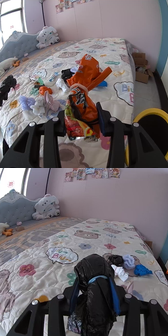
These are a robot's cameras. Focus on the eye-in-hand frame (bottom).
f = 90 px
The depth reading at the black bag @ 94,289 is 9.8 centimetres.
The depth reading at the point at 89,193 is 152.9 centimetres.
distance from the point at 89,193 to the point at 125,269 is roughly 172.6 centimetres
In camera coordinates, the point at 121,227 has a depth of 128.2 centimetres.
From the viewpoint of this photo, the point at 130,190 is 117.2 centimetres away.
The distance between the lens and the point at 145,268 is 32.0 centimetres.
